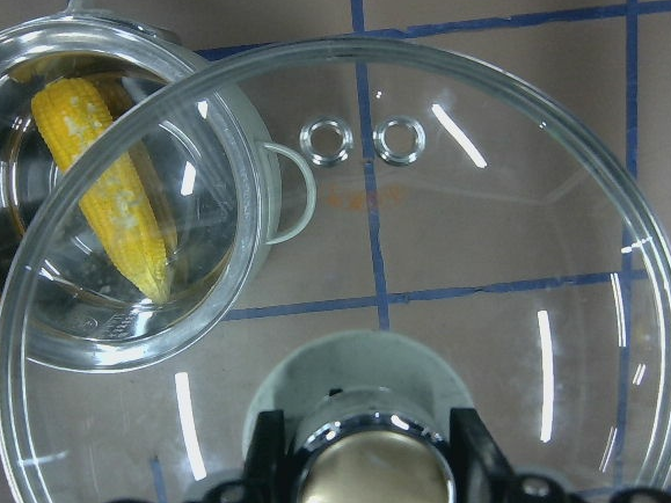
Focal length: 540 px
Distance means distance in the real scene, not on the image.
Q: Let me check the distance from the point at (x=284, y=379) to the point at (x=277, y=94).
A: 36.1 centimetres
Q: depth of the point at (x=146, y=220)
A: 41.8 centimetres
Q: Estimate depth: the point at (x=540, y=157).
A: 48.6 centimetres
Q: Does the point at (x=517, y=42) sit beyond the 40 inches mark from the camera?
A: No
